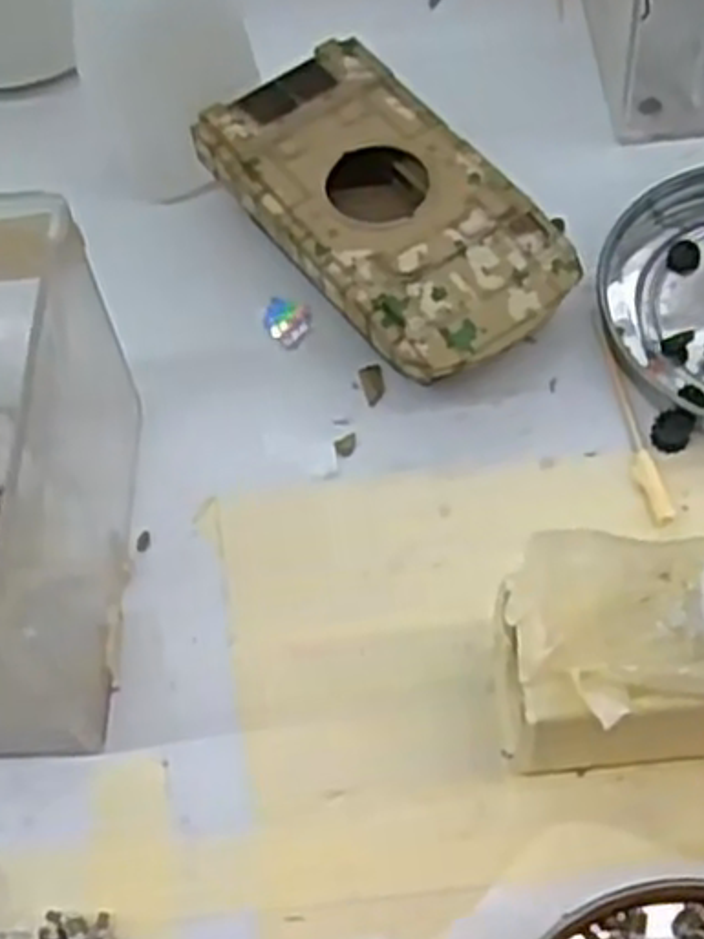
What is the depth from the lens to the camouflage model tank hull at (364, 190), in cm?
29.9
